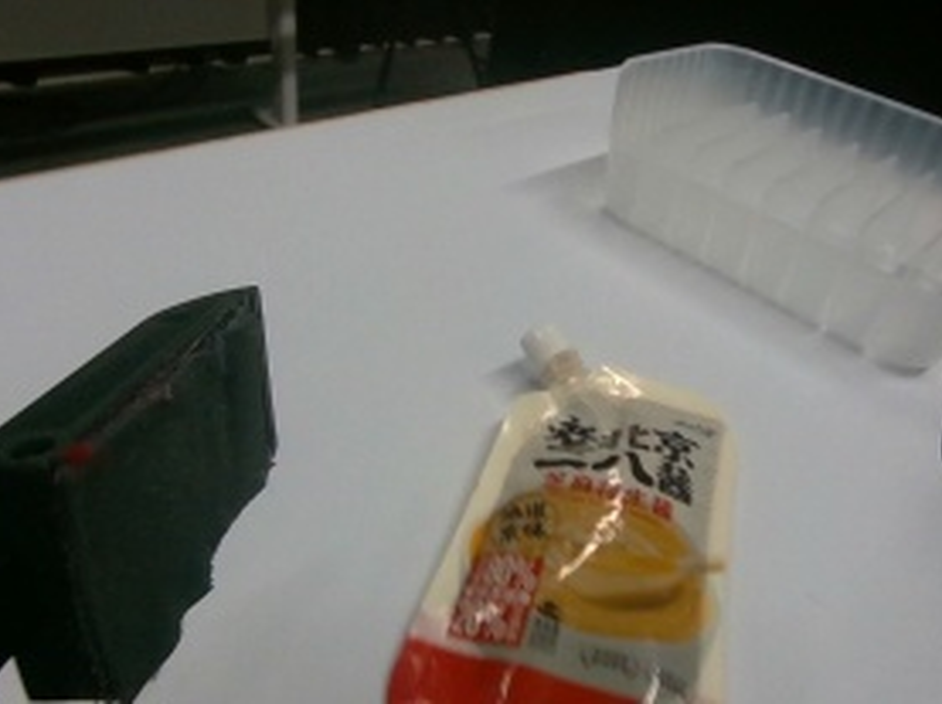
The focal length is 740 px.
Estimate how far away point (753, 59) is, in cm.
50.8
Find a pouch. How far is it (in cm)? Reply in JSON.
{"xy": [593, 552], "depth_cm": 23.6}
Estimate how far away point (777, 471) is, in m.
0.306
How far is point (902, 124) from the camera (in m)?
0.457
